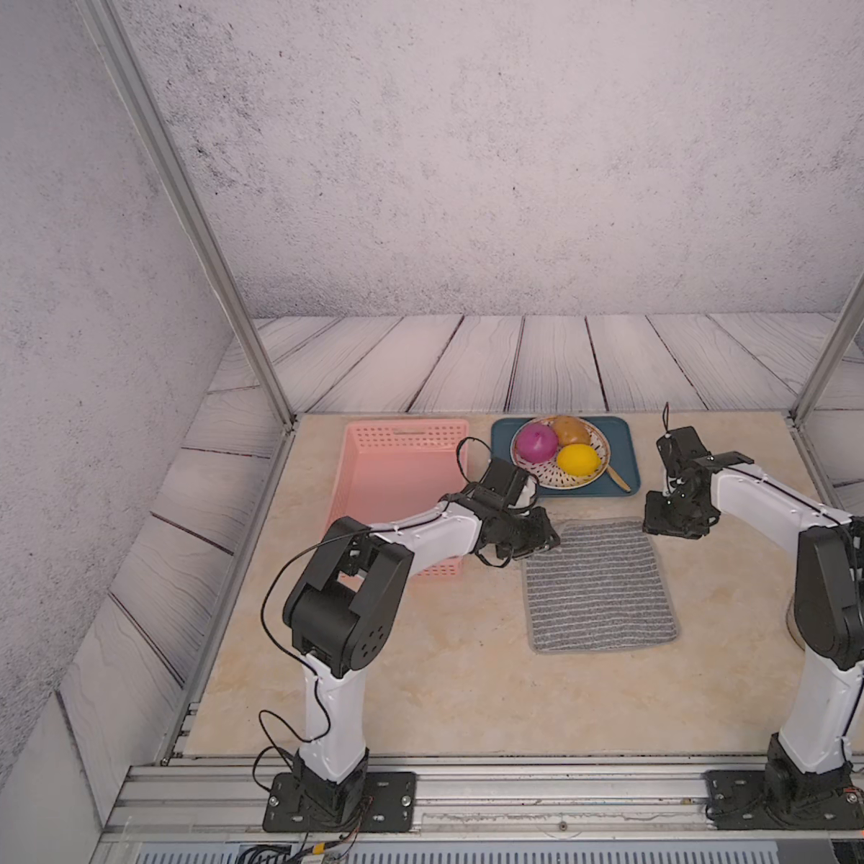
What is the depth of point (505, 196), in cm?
90.9
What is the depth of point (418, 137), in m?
0.840
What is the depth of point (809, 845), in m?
0.717
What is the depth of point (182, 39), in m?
0.746
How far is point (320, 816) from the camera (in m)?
0.684
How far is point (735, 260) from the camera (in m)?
0.991
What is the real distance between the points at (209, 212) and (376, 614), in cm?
79.2
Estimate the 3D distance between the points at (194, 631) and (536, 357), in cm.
81.4
